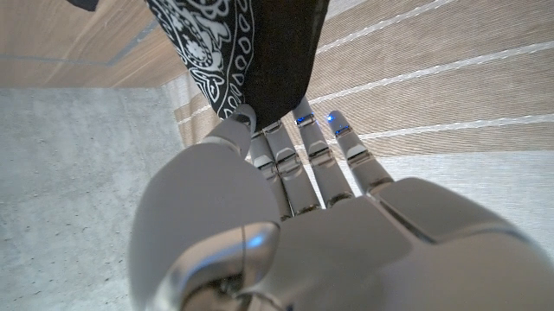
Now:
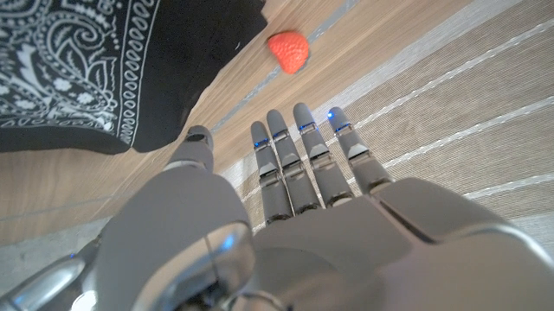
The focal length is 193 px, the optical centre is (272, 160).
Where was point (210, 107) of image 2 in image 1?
out of view
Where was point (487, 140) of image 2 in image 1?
[437, 83]
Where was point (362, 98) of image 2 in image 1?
[348, 12]
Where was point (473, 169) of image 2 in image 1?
[415, 108]
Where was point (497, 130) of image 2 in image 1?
[448, 75]
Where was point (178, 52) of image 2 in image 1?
out of view
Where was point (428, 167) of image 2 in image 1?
[382, 99]
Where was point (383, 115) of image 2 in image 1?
[362, 37]
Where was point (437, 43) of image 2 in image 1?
out of view
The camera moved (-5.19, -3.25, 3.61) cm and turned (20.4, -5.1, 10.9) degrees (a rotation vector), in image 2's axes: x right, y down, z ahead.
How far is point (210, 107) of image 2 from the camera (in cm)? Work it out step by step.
In image 1: out of view, so can't triangulate
Depth by eye ≈ 30.6 cm
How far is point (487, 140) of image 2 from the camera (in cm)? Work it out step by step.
In image 1: (437, 83)
Lens distortion: small, but non-square pixels can throw off triangulation
Depth by eye ≈ 35.5 cm
